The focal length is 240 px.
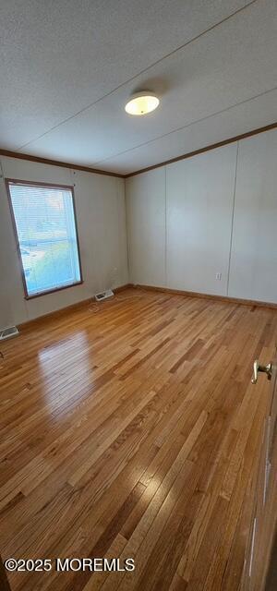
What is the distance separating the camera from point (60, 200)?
11.8ft

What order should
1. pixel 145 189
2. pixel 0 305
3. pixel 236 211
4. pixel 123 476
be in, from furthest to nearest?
pixel 145 189 → pixel 236 211 → pixel 0 305 → pixel 123 476

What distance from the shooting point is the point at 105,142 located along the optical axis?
10.0 feet

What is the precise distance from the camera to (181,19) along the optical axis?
1472 millimetres

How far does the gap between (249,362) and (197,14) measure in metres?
2.58

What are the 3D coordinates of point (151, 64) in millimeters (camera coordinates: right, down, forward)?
(99, -1712, 1779)

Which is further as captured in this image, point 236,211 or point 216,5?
point 236,211

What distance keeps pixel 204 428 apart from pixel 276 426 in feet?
4.17

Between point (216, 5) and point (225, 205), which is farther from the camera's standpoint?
point (225, 205)

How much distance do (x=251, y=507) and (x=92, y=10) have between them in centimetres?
267

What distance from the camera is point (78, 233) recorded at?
3.88m

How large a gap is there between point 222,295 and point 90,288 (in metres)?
2.31

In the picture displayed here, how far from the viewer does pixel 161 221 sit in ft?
14.6

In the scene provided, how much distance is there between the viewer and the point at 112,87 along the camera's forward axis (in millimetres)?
1951

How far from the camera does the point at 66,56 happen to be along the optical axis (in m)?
1.59

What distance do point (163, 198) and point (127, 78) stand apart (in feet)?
8.17

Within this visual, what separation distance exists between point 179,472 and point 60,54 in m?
2.65

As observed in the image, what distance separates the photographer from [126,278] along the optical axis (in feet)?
17.1

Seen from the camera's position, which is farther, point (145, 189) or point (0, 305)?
point (145, 189)

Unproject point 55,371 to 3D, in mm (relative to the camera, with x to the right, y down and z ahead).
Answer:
(-793, 731, 2307)

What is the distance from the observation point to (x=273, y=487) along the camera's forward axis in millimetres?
354

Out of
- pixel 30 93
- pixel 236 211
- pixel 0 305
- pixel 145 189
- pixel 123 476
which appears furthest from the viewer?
pixel 145 189

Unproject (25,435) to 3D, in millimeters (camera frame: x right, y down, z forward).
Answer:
(-752, 930, 1599)
